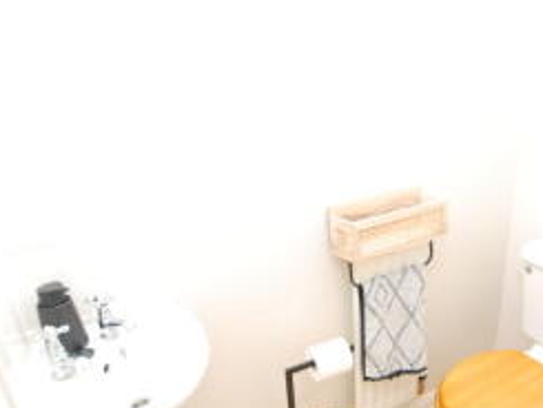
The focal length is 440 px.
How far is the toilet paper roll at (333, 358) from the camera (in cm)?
134.1
